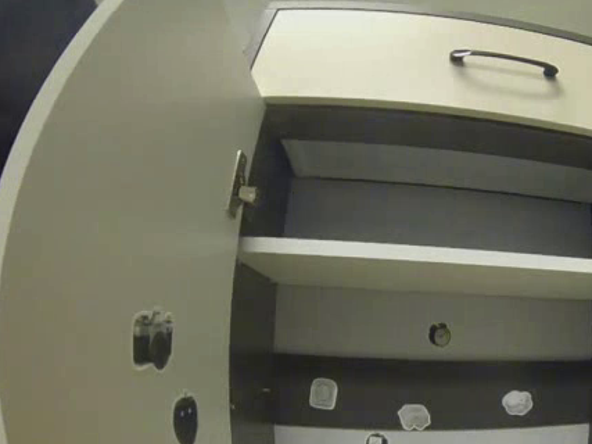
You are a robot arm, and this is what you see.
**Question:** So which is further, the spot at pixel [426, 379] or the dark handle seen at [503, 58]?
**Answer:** spot at pixel [426, 379]

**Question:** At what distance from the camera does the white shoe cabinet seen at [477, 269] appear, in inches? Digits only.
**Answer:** 14.5

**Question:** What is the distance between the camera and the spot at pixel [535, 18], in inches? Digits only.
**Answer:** 58.1

